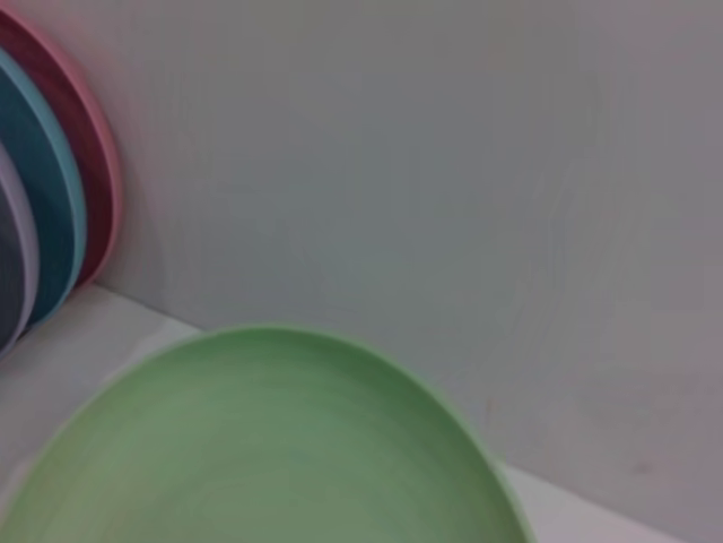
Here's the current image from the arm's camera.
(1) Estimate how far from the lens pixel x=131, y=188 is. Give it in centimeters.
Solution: 42.5 centimeters
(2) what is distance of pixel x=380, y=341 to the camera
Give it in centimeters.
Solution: 41.1 centimeters
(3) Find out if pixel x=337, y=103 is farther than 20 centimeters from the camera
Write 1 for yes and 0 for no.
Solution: 1
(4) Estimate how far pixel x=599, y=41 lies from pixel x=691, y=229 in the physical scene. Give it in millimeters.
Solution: 88 millimeters
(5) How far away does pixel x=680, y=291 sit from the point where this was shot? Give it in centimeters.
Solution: 31.1 centimeters
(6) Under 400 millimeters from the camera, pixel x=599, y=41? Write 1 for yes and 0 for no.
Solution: 1
